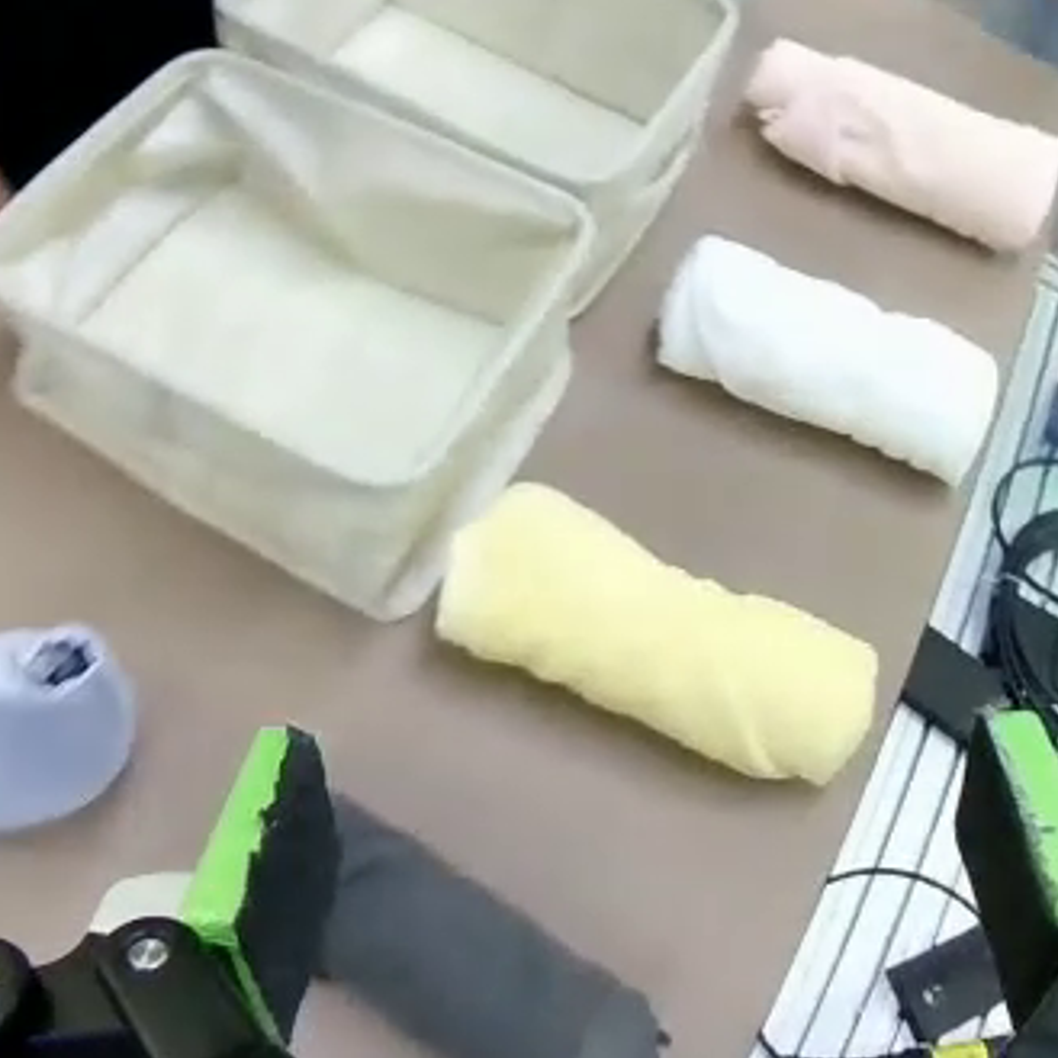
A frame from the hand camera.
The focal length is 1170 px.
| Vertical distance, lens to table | 0.586 meters. |
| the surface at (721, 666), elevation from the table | 0.072 meters. |
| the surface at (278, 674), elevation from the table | 0.000 meters. |
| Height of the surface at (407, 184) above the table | 0.100 meters. |
